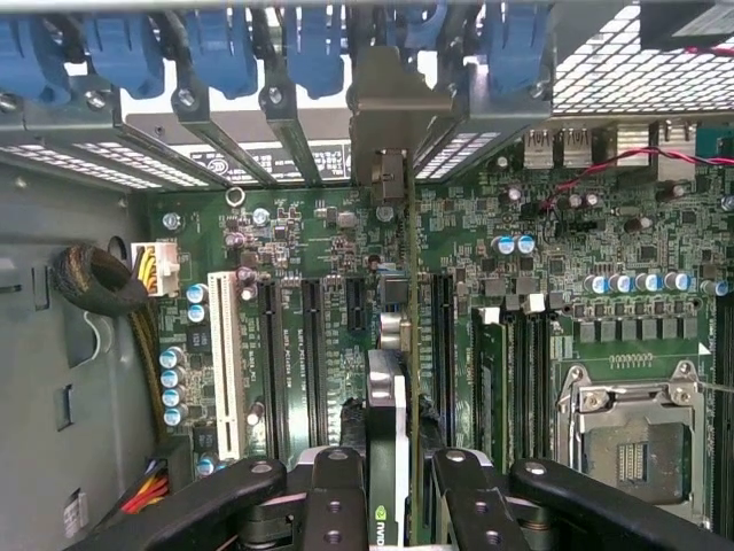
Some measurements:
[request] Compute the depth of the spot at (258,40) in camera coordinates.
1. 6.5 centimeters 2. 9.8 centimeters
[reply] 2
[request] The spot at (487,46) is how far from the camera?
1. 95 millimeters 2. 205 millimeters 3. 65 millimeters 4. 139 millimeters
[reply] 1
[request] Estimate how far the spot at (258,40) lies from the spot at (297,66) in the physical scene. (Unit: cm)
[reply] 1.4 centimeters
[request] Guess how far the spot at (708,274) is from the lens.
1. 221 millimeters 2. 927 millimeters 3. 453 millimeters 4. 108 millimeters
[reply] 1
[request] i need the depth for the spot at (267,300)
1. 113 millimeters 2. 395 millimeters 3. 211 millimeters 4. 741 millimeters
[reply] 3
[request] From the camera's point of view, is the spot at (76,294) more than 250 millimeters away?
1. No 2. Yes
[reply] 1
